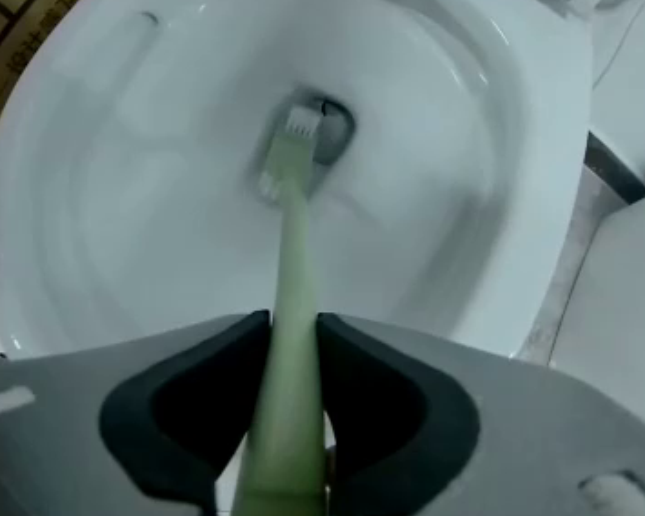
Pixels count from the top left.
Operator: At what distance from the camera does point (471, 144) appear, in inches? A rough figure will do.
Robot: About 7 in.
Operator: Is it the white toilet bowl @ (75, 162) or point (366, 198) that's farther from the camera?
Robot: Point (366, 198).
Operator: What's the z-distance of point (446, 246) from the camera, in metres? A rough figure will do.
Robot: About 0.19 m.
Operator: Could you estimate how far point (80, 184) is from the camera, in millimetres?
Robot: About 166 mm.
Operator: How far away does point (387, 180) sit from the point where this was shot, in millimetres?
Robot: About 248 mm.
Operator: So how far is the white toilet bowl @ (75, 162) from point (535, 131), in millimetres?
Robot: About 312 mm.
